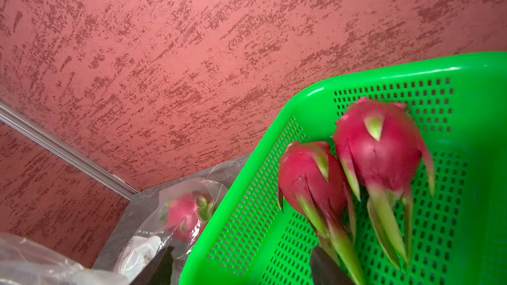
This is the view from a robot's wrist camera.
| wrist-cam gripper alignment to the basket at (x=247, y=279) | Right 0.01 m / down 0.19 m |
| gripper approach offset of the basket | 0.11 m |
